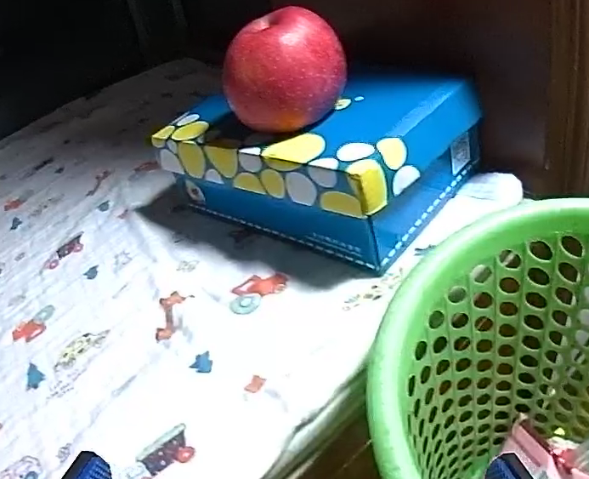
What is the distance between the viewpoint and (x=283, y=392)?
287 mm

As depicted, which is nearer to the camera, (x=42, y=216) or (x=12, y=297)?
(x=12, y=297)

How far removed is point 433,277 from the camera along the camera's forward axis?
0.271 meters

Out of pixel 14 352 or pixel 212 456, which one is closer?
pixel 212 456

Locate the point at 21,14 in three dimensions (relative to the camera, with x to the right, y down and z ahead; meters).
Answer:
(-0.449, -0.394, 0.737)

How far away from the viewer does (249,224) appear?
429 millimetres

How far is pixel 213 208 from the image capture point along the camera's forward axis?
0.458m

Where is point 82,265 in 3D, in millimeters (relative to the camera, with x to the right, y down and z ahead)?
(-198, 20, 462)

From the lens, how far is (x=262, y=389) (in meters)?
0.294

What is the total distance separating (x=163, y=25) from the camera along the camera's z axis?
0.897 meters

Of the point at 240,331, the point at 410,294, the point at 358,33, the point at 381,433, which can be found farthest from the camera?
the point at 358,33

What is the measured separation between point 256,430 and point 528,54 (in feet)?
1.020

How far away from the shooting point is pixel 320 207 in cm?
33.5

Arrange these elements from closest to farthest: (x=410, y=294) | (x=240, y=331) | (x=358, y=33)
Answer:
(x=410, y=294), (x=240, y=331), (x=358, y=33)

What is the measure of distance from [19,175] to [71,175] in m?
0.136

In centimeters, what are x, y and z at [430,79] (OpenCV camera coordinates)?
(10.4, -12.6, 38.5)

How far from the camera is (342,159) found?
314mm

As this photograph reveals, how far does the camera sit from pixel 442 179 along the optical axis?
1.263 ft

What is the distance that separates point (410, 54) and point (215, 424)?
12.78 inches

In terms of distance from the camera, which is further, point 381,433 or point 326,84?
point 326,84

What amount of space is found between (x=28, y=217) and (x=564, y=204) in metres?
0.562

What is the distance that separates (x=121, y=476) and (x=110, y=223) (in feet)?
0.979

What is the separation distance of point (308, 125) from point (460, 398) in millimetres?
217
